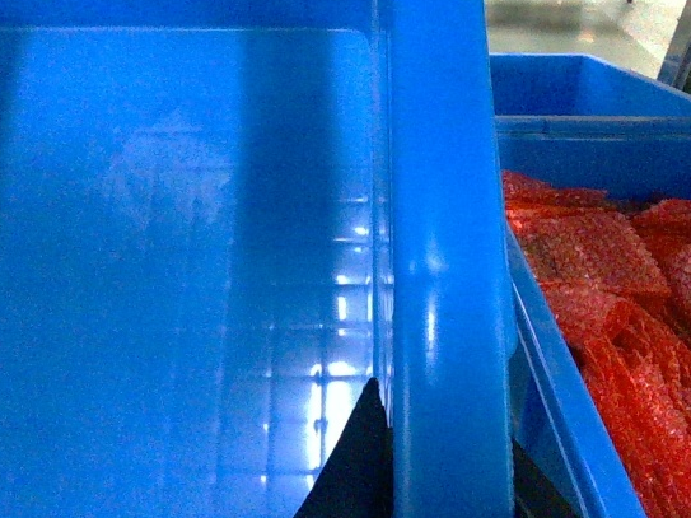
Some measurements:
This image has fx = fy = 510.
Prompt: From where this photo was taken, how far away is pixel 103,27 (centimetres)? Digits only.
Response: 28.8

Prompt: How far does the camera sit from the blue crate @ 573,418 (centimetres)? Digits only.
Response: 22.9

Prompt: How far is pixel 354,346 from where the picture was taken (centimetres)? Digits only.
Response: 23.1

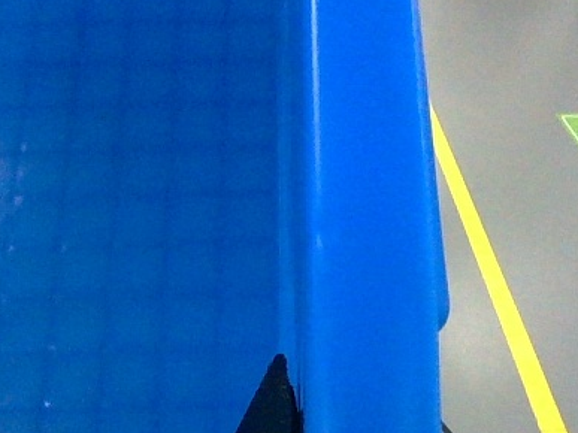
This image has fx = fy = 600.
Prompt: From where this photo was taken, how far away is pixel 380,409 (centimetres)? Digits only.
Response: 6.8

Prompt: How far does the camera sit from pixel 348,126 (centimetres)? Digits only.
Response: 7.7

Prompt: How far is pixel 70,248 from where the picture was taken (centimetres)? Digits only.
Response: 23.3

